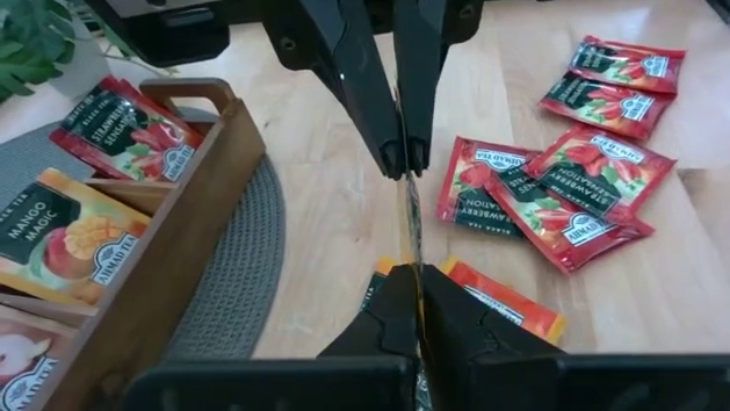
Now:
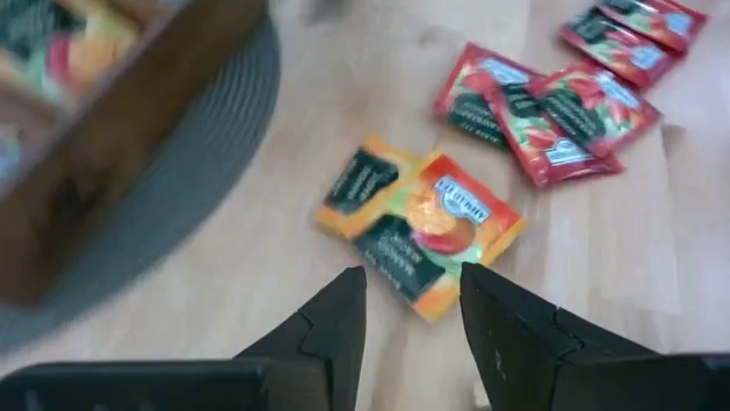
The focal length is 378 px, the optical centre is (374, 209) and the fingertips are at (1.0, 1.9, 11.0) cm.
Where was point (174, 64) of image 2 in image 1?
[184, 238]
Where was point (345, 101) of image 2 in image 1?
[350, 227]
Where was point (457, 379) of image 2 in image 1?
out of view
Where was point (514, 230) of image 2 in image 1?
[556, 328]
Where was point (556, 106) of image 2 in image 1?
[560, 181]
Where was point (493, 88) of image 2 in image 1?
[492, 178]
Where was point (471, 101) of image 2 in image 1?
[474, 197]
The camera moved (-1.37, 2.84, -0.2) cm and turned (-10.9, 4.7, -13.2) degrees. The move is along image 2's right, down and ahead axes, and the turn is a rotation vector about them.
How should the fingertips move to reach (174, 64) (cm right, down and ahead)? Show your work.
In image 1: (184, 238)
Lens distortion: small
Without the rotation = (184, 238) rotated by (10.9, -4.7, 13.2) degrees = (147, 115)
Disparity in y = 115 - 64 = 51 px
Pixels from centre = 115 - 209 = -94 px
Depth = (focal length × move down - pixels from centre × move ahead) / disparity = (378 × 2.84 - (-94) × (-0.2)) / 51 = (1073.52 - 18.8) / 51 = 1054.72 / 51 = 20.7 cm
Right of the camera = (x - centre x) × depth / focal length = (174 - 374) × 20.7 / 378 = -11.0 cm
Down from the camera = (y - centre y) × depth / focal length = (64 - 209) × 20.7 / 378 = -7.9 cm
Offset = (right, down, depth) - fingertips = (-11.0, -7.9, 20.7) - (1.0, 1.9, 11.0) = (-12.0, -9.8, 9.7) cm
Between the fingers? no
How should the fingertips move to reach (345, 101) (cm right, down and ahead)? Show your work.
In image 1: (350, 227)
Lens distortion: small
Without the rotation = (350, 227) rotated by (10.9, -4.7, 13.2) degrees = (323, 145)
Disparity in y = 145 - 101 = 44 px
Pixels from centre = 145 - 209 = -64 px
Depth = (focal length × move down - pixels from centre × move ahead) / disparity = (378 × 2.84 - (-64) × (-0.2)) / 44 = (1073.52 - 12.8) / 44 = 1060.72 / 44 = 24.1 cm
Right of the camera = (x - centre x) × depth / focal length = (345 - 374) × 24.1 / 378 = -1.8 cm
Down from the camera = (y - centre y) × depth / focal length = (101 - 209) × 24.1 / 378 = -6.9 cm
Offset = (right, down, depth) - fingertips = (-1.8, -6.9, 24.1) - (1.0, 1.9, 11.0) = (-2.8, -8.8, 13.1) cm
Between the fingers? no
